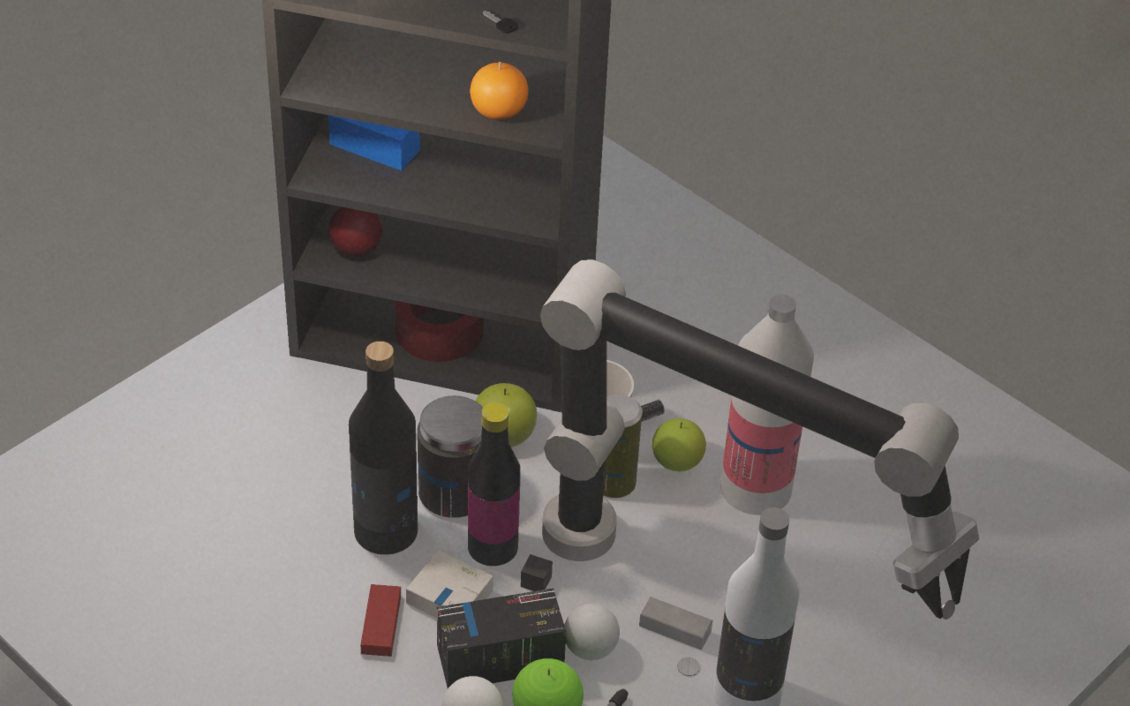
Question: Depth to point x=370, y=193, please.
[1] 1.68 metres
[2] 2.57 metres
Answer: [2] 2.57 metres

Question: Calculate the distance from the bottle @ x=383, y=460 to the key @ x=503, y=23.
[1] 0.25 metres
[2] 0.51 metres
[3] 2.13 metres
[4] 1.04 metres
Answer: [2] 0.51 metres

Question: What is the distance between the camera and point x=231, y=162?
[1] 4.38 metres
[2] 2.31 metres
Answer: [1] 4.38 metres

Question: For this image, determine the depth of the coin @ x=688, y=666.
[1] 3.97 metres
[2] 1.51 metres
[3] 2.45 metres
[4] 6.43 metres
Answer: [3] 2.45 metres

Question: Estimate the camera's range to the bottle @ x=383, y=460.
[1] 1.32 metres
[2] 2.43 metres
Answer: [2] 2.43 metres

